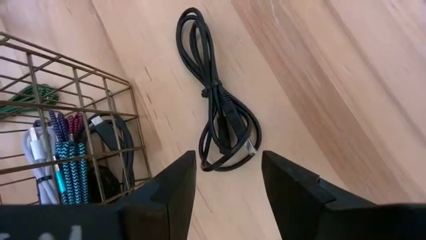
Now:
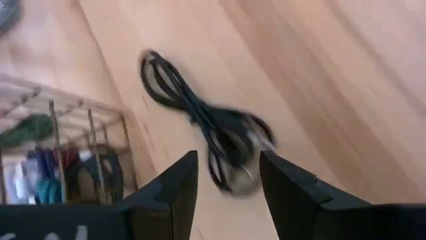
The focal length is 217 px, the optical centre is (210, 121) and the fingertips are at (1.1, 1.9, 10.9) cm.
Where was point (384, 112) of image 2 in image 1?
[363, 99]
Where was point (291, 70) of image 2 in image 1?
[286, 56]
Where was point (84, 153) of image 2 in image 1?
[94, 119]
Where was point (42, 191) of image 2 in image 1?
[62, 150]
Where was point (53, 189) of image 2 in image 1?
[72, 149]
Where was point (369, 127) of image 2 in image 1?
[350, 111]
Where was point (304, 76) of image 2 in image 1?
[298, 63]
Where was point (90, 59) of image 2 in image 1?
[92, 29]
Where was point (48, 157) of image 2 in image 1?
[62, 121]
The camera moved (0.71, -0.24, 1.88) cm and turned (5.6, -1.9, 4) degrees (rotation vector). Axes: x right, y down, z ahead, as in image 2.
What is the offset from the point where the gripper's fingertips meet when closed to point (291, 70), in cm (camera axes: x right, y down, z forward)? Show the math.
In image 1: (286, 56)
Lens distortion: small
Without the rotation = (286, 56) rotated by (-5.6, 1.9, -4) degrees = (288, 73)
Shift in x = 288 - 291 = -3 px, too small to triangulate
Estimated depth ≈ 13.3 cm
Right of the camera = (x - centre x) · depth / focal length = (291 - 210) · 13.3 / 217 = 5.0 cm
Down from the camera = (y - centre y) · depth / focal length = (70 - 121) · 13.3 / 217 = -3.1 cm
From the fingertips = (right, down, depth) - fingertips = (5.0, -3.1, 13.3) - (1.1, 1.9, 10.9) = (3.9, -5.0, 2.4) cm
Would closing now pinch that exact spot? no
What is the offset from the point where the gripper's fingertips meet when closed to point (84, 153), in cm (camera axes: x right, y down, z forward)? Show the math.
In image 1: (94, 119)
Lens distortion: small
Without the rotation = (94, 119) rotated by (-5.6, 1.9, -4) degrees = (103, 148)
Shift in x = 103 - 84 = 19 px
Pixels from centre = 103 - 210 = -107 px
Depth = (focal length · move right - pixels from centre · move ahead) / shift = (217 · 0.71 - (-107) · 1.88) / 19 = (154.07 - (-201.16)) / 19 = 355.23 / 19 = 18.7 cm
Right of the camera ≈ -11.0 cm
Down from the camera ≈ 2.7 cm
From the fingertips = (right, down, depth) - fingertips = (-11.0, 2.7, 18.7) - (1.1, 1.9, 10.9) = (-12.1, 0.8, 7.8) cm
Would closing now pinch that exact spot? no
